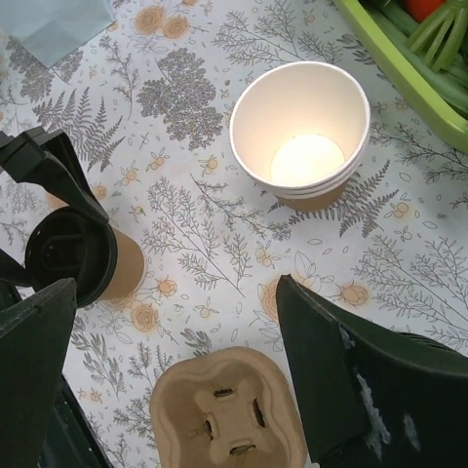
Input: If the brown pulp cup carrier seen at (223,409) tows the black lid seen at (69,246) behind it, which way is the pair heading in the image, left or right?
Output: right
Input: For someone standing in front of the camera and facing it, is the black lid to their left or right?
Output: right
